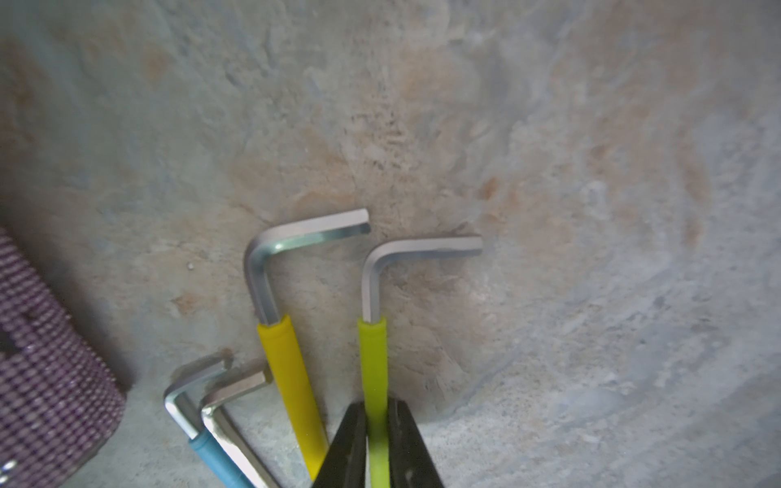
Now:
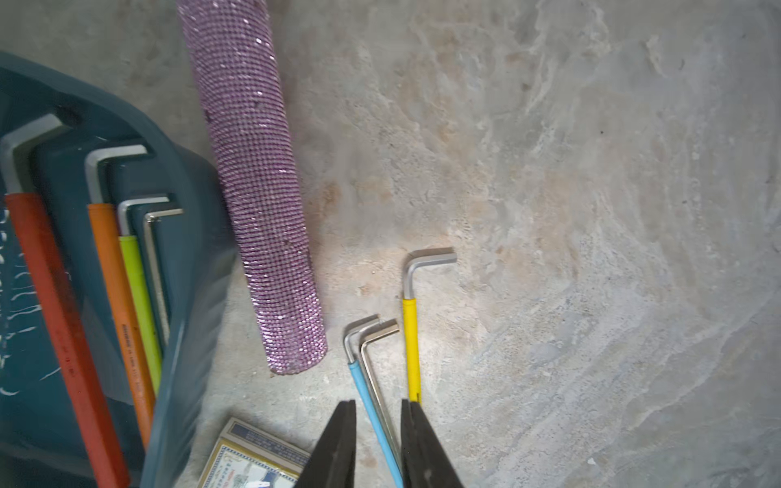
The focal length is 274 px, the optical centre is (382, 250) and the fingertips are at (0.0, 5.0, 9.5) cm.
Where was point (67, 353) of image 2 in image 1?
out of view
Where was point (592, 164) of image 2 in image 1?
out of view
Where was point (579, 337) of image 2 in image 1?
[675, 374]
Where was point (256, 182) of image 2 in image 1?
out of view
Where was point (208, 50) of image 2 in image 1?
out of view
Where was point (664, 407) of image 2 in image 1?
out of view
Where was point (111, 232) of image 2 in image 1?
out of view
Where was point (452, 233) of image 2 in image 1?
[357, 156]
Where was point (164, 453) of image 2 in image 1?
out of view
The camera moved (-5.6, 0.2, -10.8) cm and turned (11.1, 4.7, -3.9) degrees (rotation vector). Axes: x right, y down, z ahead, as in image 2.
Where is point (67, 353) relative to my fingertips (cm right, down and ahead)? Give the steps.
Same point in image 1: out of view, so can't triangulate
Depth ≈ 16.2 cm
Right of the camera ≈ -18.8 cm
Down from the camera ≈ 5.7 cm
Offset = (right, down, depth) - fingertips = (-18.8, 5.7, 16.2) - (0.0, 5.0, 9.5) = (-18.8, 0.7, 6.7) cm
Would the fingertips close on that exact spot? no
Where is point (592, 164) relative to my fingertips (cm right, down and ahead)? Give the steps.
Same point in image 1: out of view, so can't triangulate
Depth ≈ 17.4 cm
Right of the camera ≈ 13.4 cm
Down from the camera ≈ -5.2 cm
Offset = (right, down, depth) - fingertips = (13.4, -5.2, 17.4) - (0.0, 5.0, 9.5) = (13.4, -10.2, 7.9) cm
Would the fingertips close on that exact spot? no
